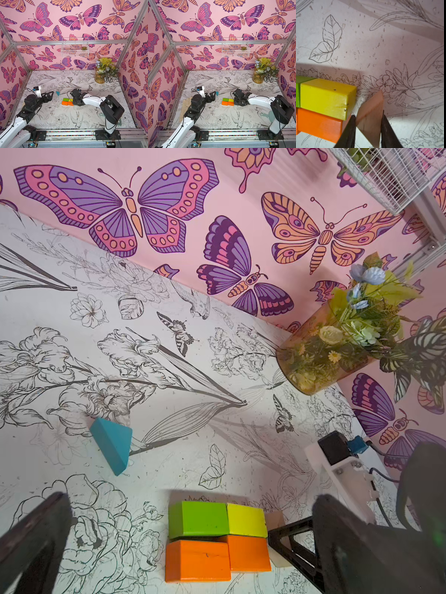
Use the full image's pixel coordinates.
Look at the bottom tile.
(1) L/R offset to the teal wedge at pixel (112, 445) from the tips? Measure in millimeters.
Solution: Something like 84 mm to the left.
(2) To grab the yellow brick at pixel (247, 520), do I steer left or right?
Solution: That's right.
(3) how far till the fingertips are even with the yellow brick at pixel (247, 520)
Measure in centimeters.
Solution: 12.6 cm along the approach axis.
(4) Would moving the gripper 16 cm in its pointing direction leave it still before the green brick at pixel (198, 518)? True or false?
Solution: false
